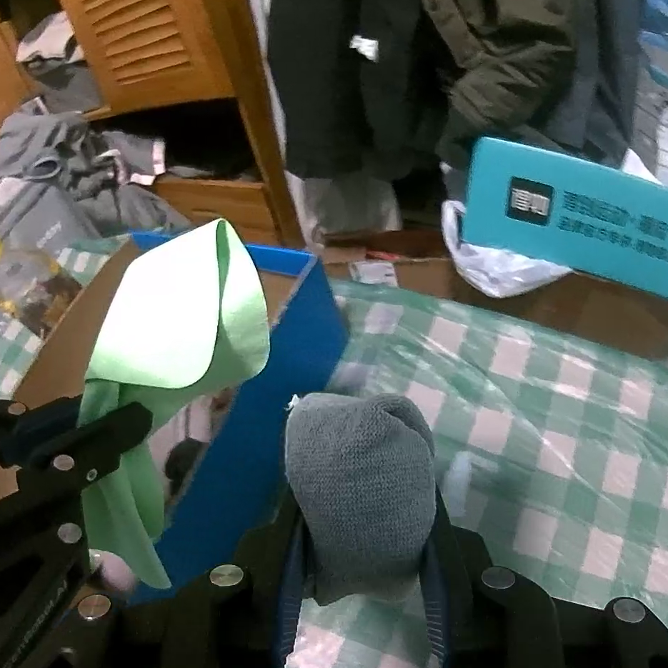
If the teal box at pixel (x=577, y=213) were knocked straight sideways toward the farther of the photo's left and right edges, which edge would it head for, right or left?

Left

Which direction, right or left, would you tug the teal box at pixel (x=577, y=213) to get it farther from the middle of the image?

Right

